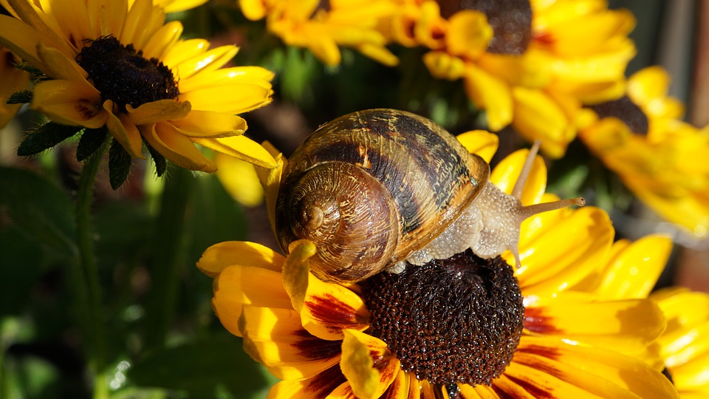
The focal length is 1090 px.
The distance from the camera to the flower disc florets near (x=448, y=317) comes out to 15.2 cm.
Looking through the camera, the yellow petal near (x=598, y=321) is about 16.4 cm away.
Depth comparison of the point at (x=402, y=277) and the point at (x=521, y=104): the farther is the point at (x=521, y=104).
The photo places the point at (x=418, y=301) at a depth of 15.3 cm.
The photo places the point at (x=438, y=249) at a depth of 16.0 cm.
